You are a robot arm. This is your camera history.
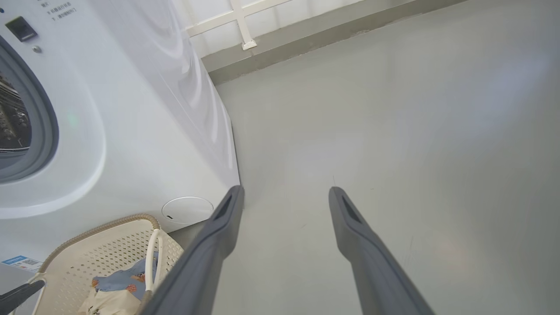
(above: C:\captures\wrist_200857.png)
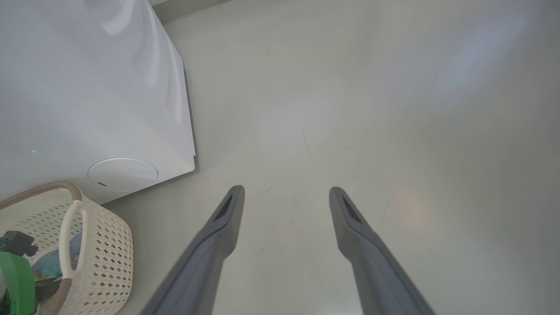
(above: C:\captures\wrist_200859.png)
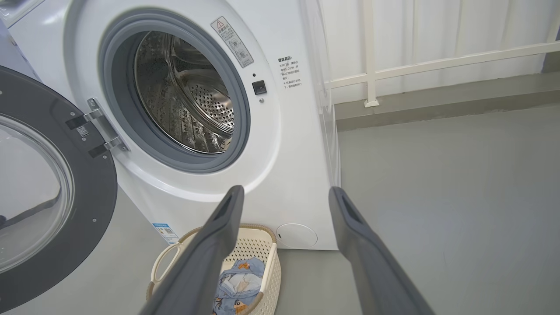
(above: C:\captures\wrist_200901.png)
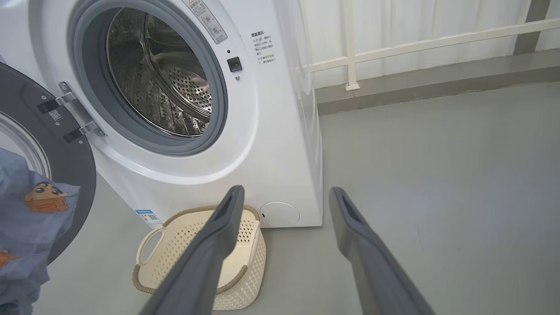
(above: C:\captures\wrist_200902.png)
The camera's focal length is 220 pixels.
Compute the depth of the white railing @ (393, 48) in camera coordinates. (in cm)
It's about 97.8 cm away.
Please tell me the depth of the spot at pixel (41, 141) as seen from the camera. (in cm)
That's 40.8 cm.
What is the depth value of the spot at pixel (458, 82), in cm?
The spot at pixel (458, 82) sits about 91.3 cm away.
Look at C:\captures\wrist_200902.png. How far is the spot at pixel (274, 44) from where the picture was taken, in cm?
Estimated at 32.4 cm.
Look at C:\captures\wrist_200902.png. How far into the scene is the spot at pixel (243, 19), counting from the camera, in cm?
It's 31.2 cm away.
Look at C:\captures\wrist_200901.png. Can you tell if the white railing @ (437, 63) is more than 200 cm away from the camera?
No.
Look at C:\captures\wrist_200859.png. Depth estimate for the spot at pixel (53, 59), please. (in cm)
20.2 cm.
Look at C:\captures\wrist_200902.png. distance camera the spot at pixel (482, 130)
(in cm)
The depth is 70.1 cm.
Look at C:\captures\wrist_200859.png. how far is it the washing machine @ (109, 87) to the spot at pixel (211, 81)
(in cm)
Somewhere around 35.1 cm.
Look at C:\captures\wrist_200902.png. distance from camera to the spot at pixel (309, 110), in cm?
Roughly 51.0 cm from the viewpoint.
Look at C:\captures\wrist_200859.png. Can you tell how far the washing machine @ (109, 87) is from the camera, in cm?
It's about 24.5 cm away.
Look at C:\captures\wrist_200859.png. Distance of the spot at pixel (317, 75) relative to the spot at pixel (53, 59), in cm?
Somewhere around 45.8 cm.
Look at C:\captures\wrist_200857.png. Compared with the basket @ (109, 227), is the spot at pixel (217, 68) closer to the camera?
No.
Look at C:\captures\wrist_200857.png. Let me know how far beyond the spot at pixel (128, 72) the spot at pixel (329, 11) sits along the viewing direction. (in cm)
Around 78.8 cm deeper.
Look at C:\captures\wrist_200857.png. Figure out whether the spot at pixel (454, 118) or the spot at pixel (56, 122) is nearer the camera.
I'd say the spot at pixel (56, 122).
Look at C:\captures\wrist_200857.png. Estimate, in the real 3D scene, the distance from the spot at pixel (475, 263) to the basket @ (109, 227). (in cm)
approx 67.5 cm
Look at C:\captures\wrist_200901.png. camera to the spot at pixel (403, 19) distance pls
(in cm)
89.5 cm, roughly.
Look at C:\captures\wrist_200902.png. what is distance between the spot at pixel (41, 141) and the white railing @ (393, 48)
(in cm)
Best guess: 125.3 cm.
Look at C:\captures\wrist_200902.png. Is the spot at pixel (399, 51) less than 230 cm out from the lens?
Yes.
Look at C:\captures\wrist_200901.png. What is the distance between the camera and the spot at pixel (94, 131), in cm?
47.1 cm or so.
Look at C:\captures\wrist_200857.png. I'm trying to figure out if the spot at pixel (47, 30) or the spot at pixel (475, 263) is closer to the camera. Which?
The spot at pixel (47, 30) is closest.
